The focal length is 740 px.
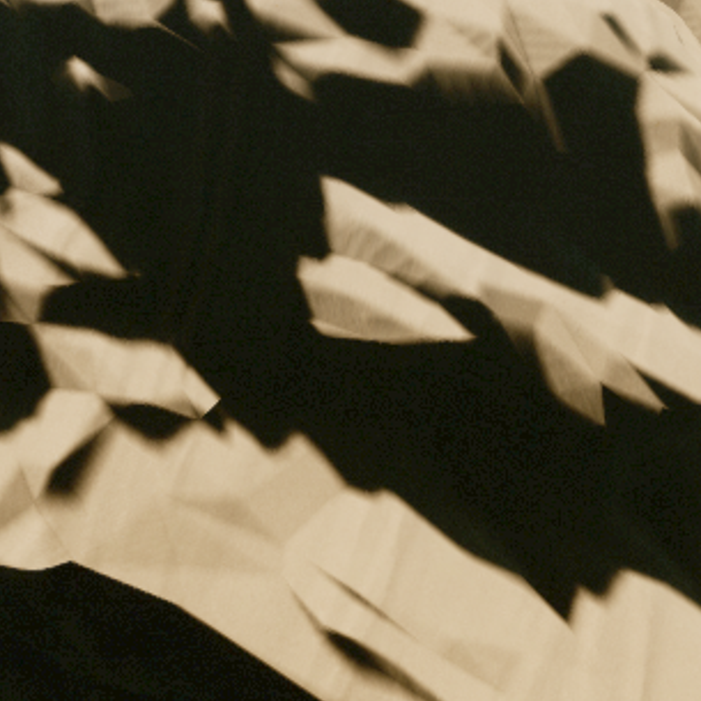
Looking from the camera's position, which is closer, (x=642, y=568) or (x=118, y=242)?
(x=642, y=568)

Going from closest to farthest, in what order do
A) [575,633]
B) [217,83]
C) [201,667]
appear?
[575,633] → [201,667] → [217,83]

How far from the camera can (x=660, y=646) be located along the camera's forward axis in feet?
24.9

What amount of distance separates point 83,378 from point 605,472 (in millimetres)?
6266

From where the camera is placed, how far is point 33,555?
8033mm

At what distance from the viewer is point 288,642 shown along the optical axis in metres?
7.96

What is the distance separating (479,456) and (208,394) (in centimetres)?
336

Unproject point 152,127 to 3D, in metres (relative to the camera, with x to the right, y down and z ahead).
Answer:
(-2.15, -2.43, 9.76)

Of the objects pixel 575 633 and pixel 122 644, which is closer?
pixel 575 633

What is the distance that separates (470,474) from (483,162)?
379cm

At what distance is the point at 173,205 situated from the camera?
10354 mm

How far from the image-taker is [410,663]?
7436mm

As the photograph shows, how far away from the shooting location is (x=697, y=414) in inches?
324

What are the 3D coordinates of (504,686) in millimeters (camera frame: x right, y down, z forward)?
(1654, 3650, 7360)

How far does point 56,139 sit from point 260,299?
3100mm

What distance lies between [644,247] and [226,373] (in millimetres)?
5420

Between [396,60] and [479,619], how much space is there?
21.0 feet

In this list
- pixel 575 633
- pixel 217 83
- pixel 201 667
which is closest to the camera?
pixel 575 633

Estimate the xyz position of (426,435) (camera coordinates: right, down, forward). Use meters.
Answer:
(1.00, 1.12, 9.43)

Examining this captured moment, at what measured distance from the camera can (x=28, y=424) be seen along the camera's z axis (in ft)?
29.4

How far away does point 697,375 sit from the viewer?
27.0 feet

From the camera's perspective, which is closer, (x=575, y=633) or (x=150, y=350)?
(x=575, y=633)

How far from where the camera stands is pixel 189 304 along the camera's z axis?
9822mm
